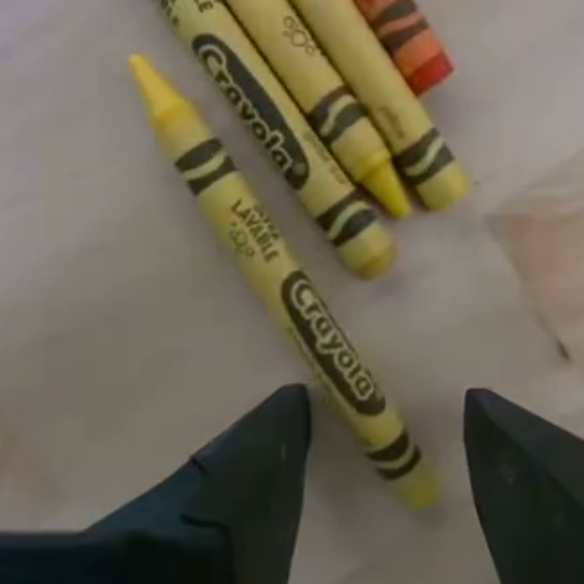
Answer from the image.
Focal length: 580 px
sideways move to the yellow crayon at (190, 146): 3.3 cm left
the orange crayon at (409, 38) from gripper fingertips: 6.5 cm
